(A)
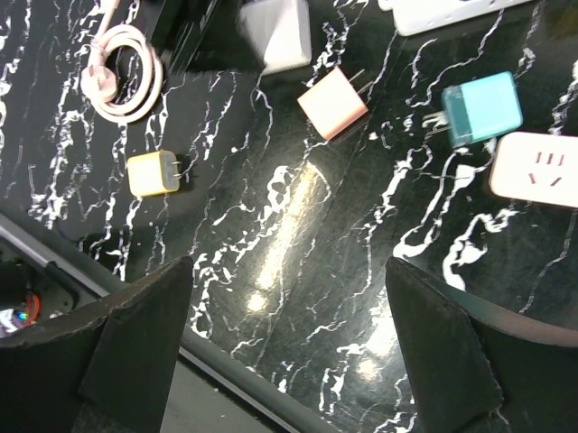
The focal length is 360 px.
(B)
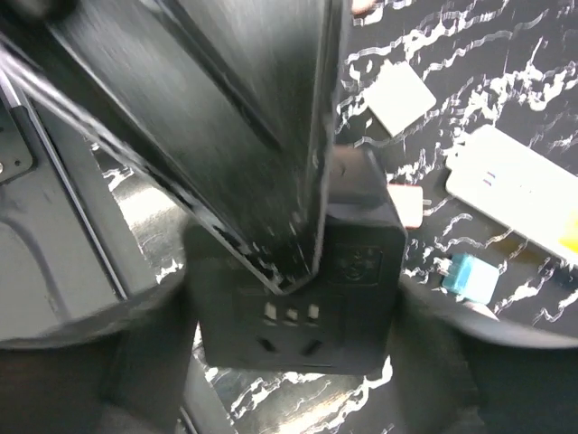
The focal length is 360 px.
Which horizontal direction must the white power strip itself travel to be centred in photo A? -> Left
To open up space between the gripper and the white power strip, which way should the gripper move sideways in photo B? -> Left
